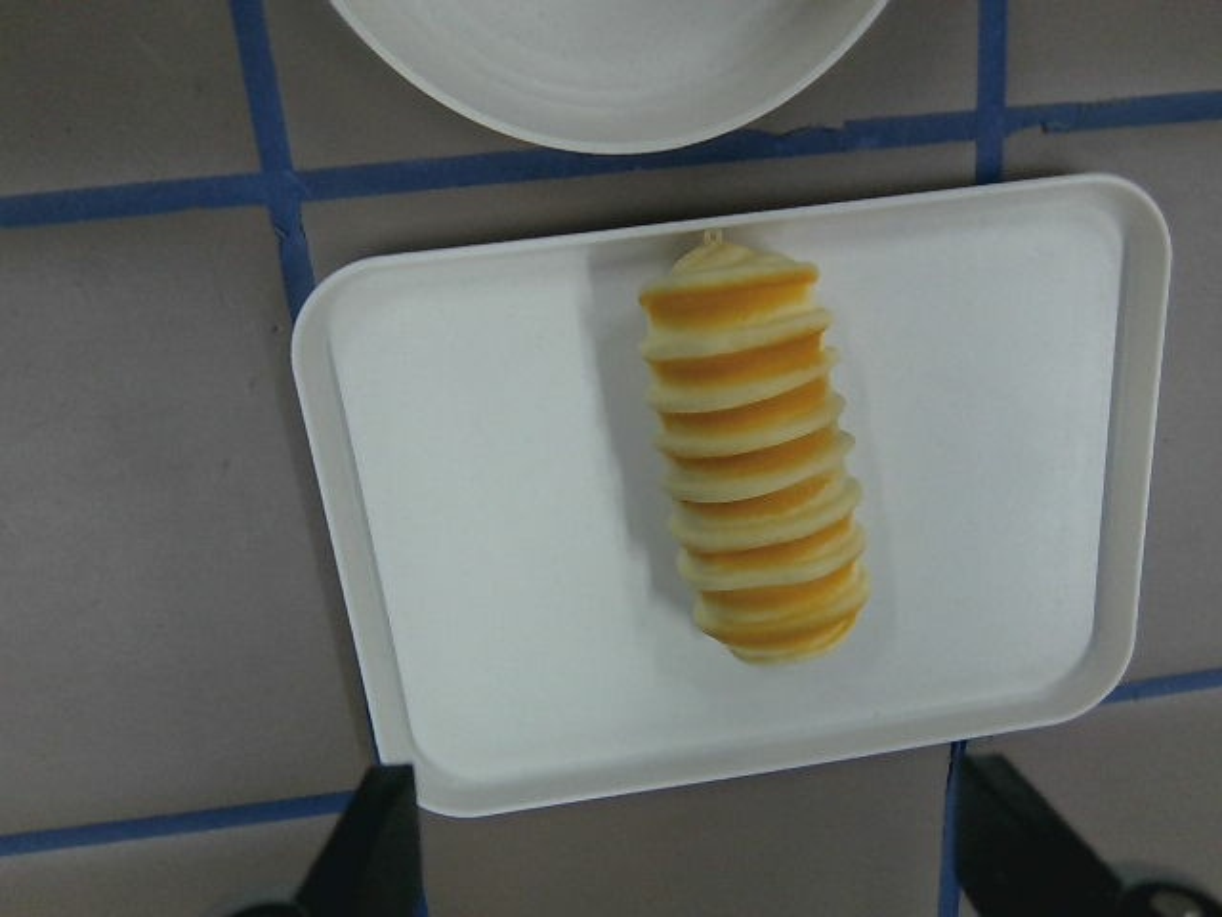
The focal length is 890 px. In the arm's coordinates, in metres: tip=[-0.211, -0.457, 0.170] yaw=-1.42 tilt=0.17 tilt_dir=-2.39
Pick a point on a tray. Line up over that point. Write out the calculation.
Tray: pixel (537, 663)
Where the gripper would land: (599, 495)
Offset right in the image ~ -0.026 m
Offset up in the image ~ -0.069 m
Image right, in the arm's axes = (cos(yaw), sin(yaw)) = (cos(-1.42), sin(-1.42)) = (0.150, -0.989)
Image up, in the arm's axes = (-sin(yaw), cos(yaw)) = (0.989, 0.150)
Move = offset right * image right + offset up * image up = -0.026 * (0.150, -0.989) + (-0.069) * (0.989, 0.150) = (-0.072, 0.015) m
Goal = tip + move = (-0.211, -0.457) + (-0.072, 0.015) = (-0.283, -0.442) m
Distance to move = sqrt((-0.072)**2 + 0.015**2) = 0.074 m
Already lined up (within 0.02 m)? 0.074 >= 0.02, so no
